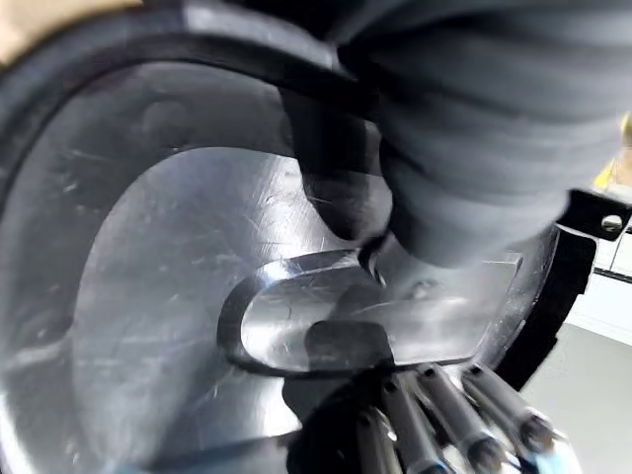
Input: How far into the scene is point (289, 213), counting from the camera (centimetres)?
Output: The depth of point (289, 213) is 8.5 cm.
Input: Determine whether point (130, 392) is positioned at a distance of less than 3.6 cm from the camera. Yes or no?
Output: No.
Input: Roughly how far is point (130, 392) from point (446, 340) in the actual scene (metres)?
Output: The segment joining point (130, 392) and point (446, 340) has a length of 0.142 m.
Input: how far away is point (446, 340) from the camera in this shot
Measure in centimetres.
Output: Point (446, 340) has a depth from the camera of 16.2 cm.
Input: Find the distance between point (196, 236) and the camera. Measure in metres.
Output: Seen from the camera, point (196, 236) lies at a depth of 0.075 m.
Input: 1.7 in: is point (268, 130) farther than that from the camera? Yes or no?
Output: Yes.
